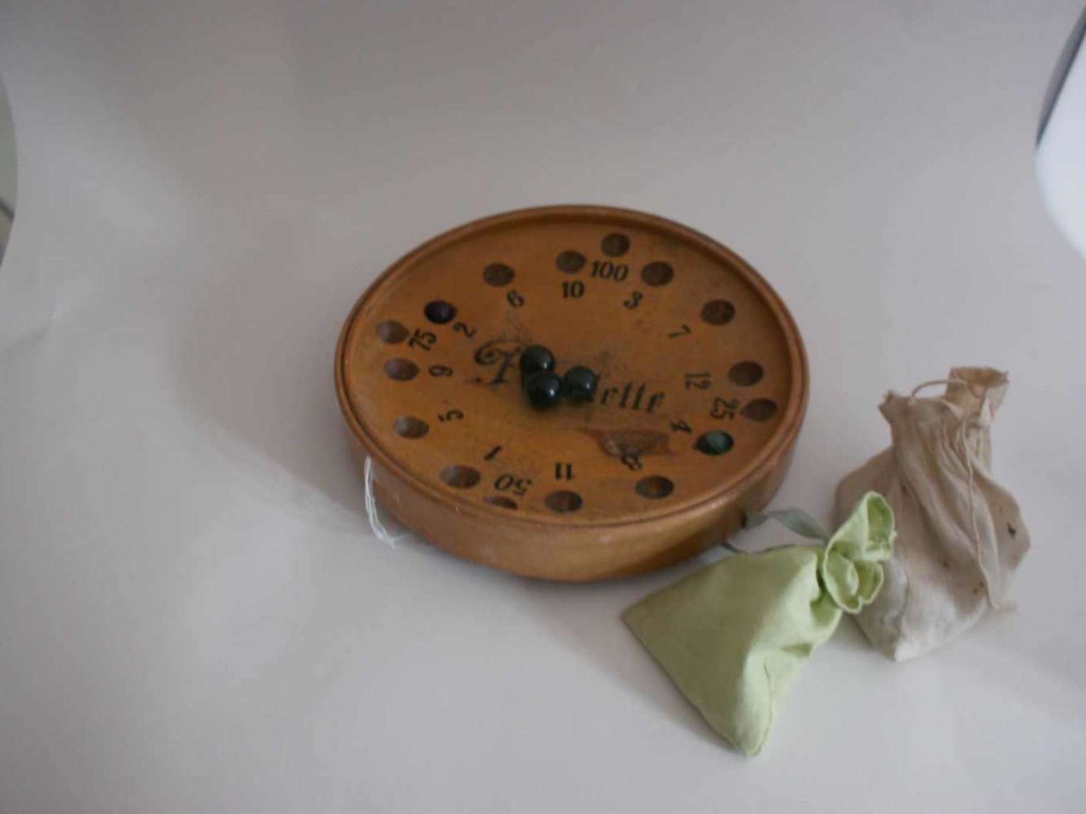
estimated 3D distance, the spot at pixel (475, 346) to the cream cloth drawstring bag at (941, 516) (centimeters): 24
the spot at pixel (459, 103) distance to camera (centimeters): 106
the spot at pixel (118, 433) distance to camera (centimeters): 89
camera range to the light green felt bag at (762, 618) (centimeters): 77
